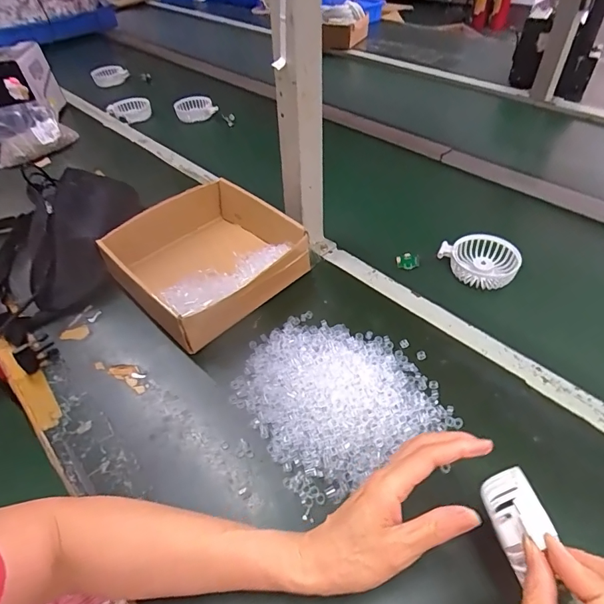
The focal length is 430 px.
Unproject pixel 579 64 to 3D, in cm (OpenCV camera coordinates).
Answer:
(63.1, -54.1, 97.6)

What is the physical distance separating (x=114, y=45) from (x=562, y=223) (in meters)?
1.434

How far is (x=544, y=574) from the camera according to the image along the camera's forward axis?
0.251 m

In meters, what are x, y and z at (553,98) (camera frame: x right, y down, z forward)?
(0.585, -0.472, 0.998)

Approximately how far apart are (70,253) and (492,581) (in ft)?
2.008

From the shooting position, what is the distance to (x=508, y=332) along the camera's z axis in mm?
543

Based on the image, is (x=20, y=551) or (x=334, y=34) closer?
(x=20, y=551)

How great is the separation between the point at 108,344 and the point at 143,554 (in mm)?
283

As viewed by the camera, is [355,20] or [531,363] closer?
[531,363]

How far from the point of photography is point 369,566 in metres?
0.284

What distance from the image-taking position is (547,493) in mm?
381

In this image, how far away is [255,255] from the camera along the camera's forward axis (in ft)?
1.930

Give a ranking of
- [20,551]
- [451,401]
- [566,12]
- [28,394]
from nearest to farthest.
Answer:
[20,551] → [451,401] → [28,394] → [566,12]

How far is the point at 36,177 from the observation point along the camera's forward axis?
680 millimetres

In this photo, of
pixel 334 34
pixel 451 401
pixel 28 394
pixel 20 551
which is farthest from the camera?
pixel 334 34

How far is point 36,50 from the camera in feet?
3.225

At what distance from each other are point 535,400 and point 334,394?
206 mm

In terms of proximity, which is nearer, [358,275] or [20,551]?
[20,551]

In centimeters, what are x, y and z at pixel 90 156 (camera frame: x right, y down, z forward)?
(-45.3, -31.2, 92.2)

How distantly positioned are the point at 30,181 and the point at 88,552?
58.7cm

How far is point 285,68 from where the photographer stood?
47.8 centimetres

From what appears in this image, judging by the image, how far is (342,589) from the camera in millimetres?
292

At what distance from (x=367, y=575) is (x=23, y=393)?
426mm
